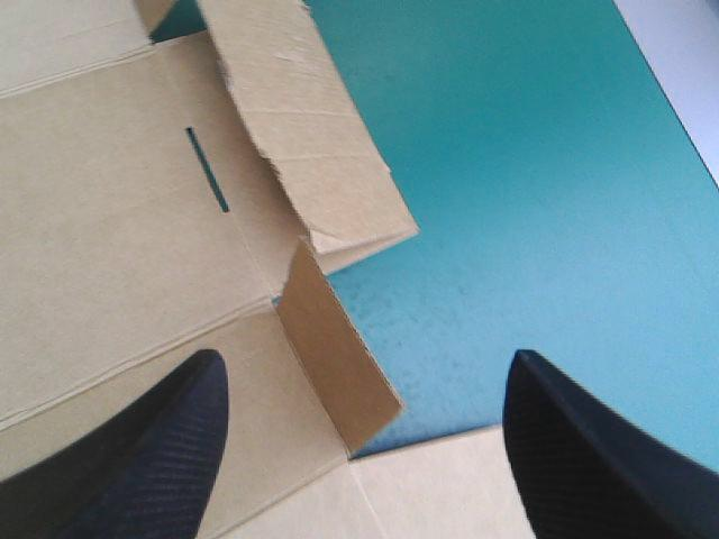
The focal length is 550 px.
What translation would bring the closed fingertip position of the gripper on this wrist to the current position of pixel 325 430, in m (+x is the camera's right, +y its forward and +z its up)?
(-0.020, 0.186, -0.072)

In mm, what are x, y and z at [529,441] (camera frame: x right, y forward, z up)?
(33, 106, -38)

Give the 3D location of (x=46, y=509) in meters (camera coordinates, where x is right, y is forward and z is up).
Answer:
(-0.036, 0.064, -0.031)

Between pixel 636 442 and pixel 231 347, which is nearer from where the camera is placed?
pixel 636 442

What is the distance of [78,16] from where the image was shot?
0.34 metres

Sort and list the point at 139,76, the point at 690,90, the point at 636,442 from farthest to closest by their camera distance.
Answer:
the point at 690,90 → the point at 139,76 → the point at 636,442

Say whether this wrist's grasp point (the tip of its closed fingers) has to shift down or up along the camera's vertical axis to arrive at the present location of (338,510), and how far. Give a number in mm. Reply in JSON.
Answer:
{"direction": "down", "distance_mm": 111}

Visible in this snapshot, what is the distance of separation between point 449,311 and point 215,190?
0.528ft

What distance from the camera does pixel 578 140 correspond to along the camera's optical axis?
40.7 cm

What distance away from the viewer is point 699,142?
433mm

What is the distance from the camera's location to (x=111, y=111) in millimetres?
330

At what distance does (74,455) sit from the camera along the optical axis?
78mm

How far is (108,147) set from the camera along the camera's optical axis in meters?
0.32

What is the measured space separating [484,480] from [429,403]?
2.05 inches

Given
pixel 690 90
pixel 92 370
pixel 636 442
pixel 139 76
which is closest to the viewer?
pixel 636 442

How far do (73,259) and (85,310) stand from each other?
29 mm

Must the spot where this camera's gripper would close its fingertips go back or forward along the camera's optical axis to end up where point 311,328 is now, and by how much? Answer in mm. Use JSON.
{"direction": "forward", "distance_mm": 166}

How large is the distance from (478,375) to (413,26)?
248mm

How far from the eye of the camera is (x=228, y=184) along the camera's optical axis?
0.33 metres

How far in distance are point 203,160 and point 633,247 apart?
294mm

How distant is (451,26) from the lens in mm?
410

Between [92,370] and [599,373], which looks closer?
[92,370]

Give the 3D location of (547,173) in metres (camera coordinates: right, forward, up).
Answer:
(0.133, 0.392, 0.049)

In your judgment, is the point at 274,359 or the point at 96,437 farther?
the point at 274,359

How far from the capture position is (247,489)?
0.958 feet

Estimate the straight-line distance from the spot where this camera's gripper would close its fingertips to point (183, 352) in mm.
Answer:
205

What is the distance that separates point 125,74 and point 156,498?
0.31 m
